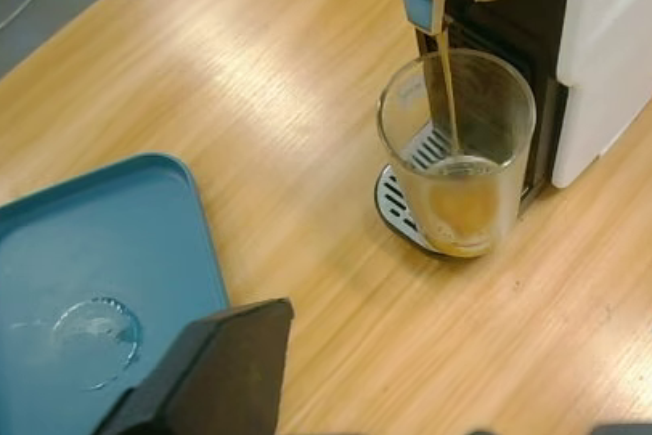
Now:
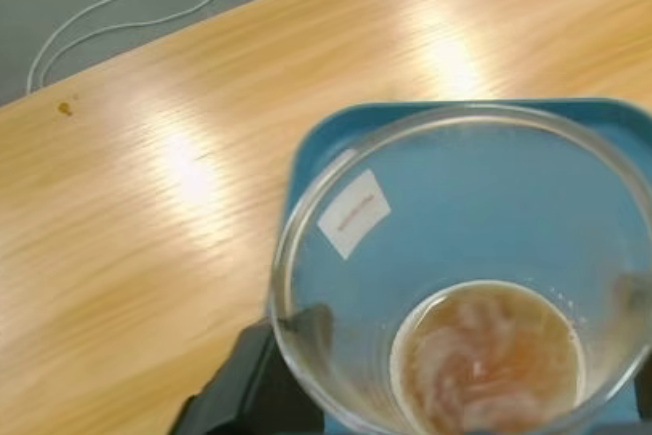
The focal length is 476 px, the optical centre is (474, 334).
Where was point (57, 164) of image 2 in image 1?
out of view
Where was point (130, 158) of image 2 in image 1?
out of view
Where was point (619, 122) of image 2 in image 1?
[158, 167]
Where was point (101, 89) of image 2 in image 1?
out of view
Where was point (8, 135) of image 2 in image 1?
out of view
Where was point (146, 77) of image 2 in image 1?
out of view
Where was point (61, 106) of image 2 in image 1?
out of view
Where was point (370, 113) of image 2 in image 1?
out of view
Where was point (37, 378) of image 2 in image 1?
out of view
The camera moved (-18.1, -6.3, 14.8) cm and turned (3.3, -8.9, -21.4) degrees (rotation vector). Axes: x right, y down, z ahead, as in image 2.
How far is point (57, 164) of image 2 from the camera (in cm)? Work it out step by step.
Same point in image 1: out of view, so can't triangulate
Depth ≈ 23.4 cm
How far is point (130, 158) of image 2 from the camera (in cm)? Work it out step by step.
Same point in image 1: out of view, so can't triangulate
Depth ≈ 23.3 cm
